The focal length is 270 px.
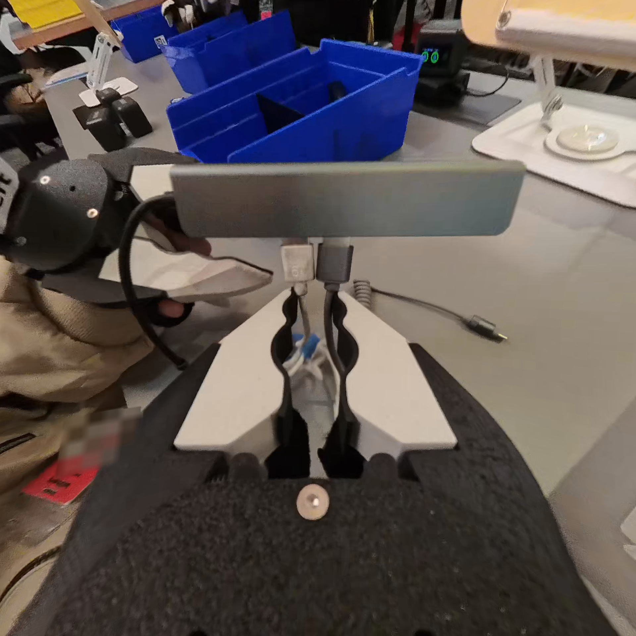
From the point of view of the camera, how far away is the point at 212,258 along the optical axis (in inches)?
5.66

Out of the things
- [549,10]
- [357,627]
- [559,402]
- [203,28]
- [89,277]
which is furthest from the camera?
[203,28]

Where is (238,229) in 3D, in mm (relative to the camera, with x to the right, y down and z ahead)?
(-35, -39, 116)

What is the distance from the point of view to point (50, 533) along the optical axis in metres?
0.196

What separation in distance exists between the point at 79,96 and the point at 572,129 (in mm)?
1389

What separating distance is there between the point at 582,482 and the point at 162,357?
35.5 centimetres

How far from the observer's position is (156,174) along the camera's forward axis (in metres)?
0.160

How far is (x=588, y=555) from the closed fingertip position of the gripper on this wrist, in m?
0.217

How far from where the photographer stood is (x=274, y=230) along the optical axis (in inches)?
4.61

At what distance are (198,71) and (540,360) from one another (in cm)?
88.6

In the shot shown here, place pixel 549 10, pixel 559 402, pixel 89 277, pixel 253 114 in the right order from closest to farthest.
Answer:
1. pixel 89 277
2. pixel 559 402
3. pixel 549 10
4. pixel 253 114

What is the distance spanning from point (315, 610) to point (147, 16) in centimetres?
163.5

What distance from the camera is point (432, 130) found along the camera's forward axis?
426mm

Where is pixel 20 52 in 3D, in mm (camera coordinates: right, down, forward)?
(-1591, -1419, 1428)

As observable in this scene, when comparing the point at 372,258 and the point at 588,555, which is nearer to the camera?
the point at 588,555

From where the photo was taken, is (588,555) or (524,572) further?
(588,555)

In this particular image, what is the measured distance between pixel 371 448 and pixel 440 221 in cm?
9.6

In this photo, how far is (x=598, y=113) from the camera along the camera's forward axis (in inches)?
14.64

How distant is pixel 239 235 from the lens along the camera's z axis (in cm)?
11.8

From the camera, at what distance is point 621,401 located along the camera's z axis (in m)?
0.190

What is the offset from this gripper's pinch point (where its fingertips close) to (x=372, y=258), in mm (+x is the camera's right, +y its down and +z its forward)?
(62, -52, 149)

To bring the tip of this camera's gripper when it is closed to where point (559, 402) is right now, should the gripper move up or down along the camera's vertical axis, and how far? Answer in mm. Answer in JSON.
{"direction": "down", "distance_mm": 77}

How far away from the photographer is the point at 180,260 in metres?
0.144

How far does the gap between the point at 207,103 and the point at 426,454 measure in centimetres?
51.6

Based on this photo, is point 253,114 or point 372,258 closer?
point 372,258

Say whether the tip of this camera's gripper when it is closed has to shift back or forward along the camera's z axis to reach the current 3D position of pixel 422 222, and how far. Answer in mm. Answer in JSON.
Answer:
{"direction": "back", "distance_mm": 37}

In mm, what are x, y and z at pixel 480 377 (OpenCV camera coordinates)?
(131, 48, 214)
